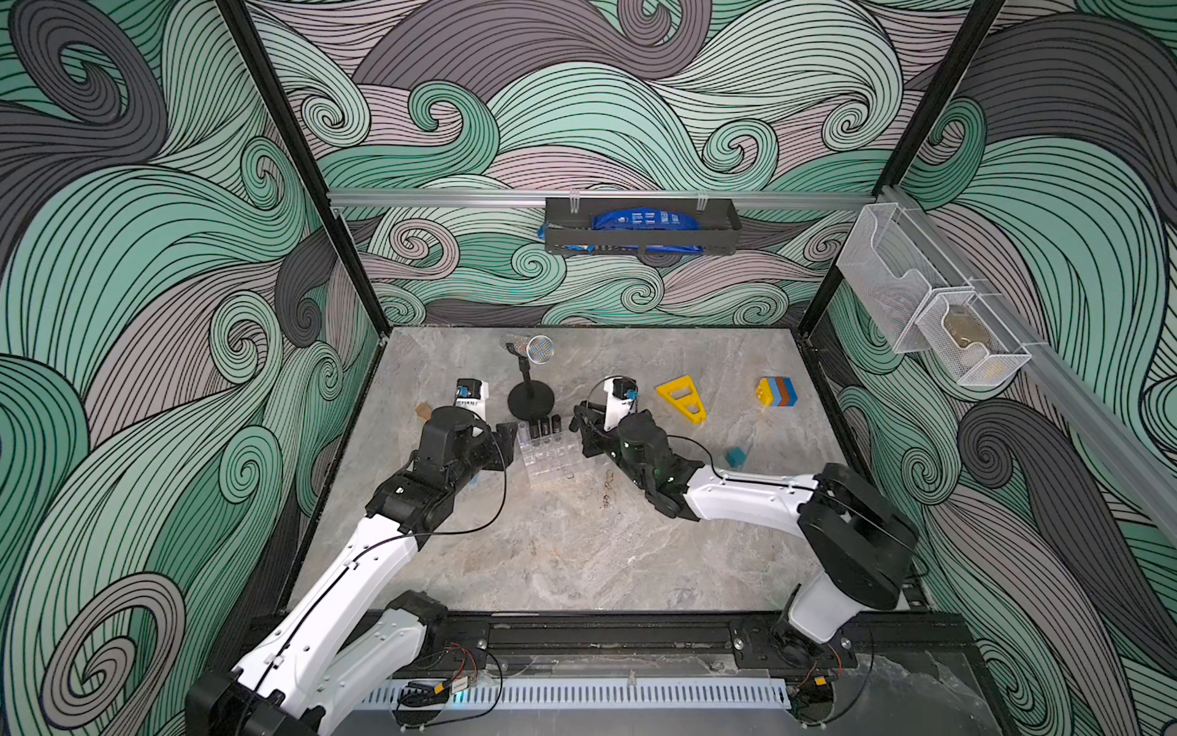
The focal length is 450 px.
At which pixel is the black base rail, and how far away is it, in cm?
(464, 637), 73.6 cm
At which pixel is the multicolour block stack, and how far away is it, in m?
(769, 391), 1.065 m
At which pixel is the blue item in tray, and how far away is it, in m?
(634, 219), 0.945 m
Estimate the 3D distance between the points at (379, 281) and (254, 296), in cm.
39.1
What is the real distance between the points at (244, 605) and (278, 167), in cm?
78.6
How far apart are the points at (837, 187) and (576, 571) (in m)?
0.971
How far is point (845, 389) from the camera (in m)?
1.114
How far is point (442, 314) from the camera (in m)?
1.258
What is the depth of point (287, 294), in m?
0.868
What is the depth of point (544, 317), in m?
1.259
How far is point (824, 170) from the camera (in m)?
0.947
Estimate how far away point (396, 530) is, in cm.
50.4
